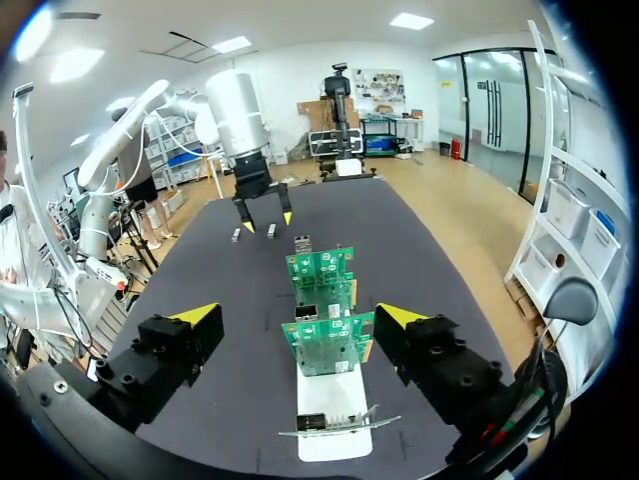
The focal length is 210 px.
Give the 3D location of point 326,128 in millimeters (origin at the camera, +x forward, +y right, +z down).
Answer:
(3416, 361, -1869)

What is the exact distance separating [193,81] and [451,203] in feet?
16.258

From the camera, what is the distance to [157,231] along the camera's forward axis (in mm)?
2398

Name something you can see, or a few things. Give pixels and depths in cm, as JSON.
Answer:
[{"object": "boards", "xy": [329, 340], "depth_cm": 14.8}]

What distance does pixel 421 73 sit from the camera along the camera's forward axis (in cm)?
293.4

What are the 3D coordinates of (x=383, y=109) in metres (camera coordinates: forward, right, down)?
(3.476, 1.537, -2.472)

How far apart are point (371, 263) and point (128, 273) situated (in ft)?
7.795

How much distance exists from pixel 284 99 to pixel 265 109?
1.341ft

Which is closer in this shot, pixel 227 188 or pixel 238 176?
pixel 238 176

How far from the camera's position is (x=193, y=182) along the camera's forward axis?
4.161 m

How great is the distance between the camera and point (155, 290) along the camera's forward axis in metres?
0.388

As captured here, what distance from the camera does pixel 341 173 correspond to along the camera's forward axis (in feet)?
8.034

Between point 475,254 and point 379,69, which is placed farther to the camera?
point 379,69

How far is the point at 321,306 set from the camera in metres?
0.241

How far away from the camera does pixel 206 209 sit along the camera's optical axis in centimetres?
71.9

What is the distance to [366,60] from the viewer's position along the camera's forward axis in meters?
2.915

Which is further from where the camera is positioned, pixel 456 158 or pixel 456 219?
pixel 456 158

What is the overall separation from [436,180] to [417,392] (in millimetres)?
2990
